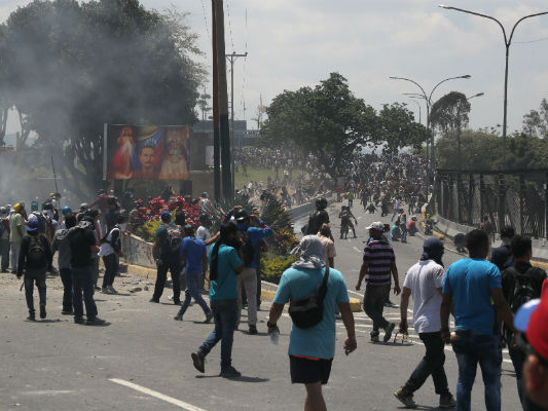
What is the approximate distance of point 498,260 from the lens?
26.3 ft

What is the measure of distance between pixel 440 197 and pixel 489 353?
130ft

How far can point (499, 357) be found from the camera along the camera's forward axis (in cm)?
677

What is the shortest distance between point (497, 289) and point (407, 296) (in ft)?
6.31

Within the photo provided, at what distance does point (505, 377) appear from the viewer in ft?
31.5

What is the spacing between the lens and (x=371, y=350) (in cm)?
1120

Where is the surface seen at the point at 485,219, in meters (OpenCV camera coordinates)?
(7.43, 0.49, 31.29)

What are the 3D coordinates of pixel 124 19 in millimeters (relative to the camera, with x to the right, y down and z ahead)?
(-9065, -11349, 54542)

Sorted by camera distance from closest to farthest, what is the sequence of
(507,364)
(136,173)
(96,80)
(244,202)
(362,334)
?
1. (507,364)
2. (362,334)
3. (244,202)
4. (136,173)
5. (96,80)

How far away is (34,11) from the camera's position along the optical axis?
174 feet

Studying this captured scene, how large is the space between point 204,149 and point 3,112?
15.4 meters

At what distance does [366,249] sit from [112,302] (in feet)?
18.3

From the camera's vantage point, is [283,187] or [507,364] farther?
[283,187]

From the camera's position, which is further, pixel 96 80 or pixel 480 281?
pixel 96 80

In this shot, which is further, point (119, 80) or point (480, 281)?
point (119, 80)

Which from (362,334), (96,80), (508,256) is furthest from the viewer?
(96,80)

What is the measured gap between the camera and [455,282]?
689cm

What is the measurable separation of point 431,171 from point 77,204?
36.5 metres

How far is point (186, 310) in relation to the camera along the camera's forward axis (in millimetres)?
14569

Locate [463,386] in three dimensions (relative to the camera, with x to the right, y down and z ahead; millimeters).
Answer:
(1425, 1367, 6718)

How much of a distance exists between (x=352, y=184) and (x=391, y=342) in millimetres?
58576

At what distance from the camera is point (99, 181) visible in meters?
54.3

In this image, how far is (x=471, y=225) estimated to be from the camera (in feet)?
117
